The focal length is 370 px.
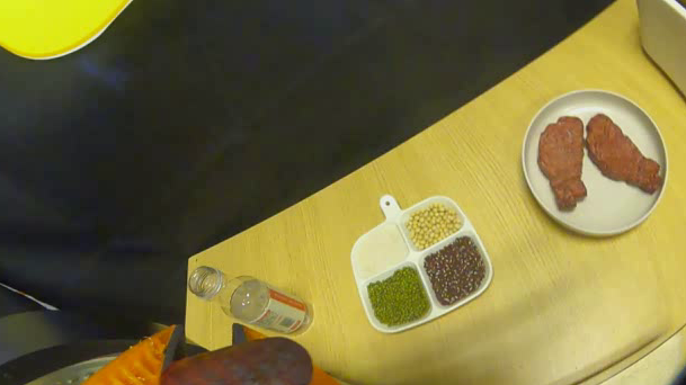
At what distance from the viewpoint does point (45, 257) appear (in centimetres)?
50.9

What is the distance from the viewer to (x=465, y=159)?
497mm

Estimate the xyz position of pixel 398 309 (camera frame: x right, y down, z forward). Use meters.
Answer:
(0.076, 0.156, 0.419)

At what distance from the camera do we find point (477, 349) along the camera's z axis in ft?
1.166

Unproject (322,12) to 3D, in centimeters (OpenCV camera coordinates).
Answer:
(-0.7, -25.2, 40.8)

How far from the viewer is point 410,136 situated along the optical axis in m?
0.593

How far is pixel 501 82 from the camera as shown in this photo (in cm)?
52.1

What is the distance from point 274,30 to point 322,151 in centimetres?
22.4

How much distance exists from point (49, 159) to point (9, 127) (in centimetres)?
8.5

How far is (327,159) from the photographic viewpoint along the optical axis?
576 mm

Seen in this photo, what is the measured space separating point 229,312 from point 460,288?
271 millimetres

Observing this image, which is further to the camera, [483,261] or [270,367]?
[483,261]

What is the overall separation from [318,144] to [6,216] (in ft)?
1.846

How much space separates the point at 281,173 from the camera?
568mm

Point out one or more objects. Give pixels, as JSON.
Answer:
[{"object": "white plate", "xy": [595, 205]}, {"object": "tabletop", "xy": [567, 329]}]

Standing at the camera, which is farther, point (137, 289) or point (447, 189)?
point (137, 289)

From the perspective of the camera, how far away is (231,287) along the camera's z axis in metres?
0.385

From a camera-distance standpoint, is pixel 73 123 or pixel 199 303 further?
pixel 199 303
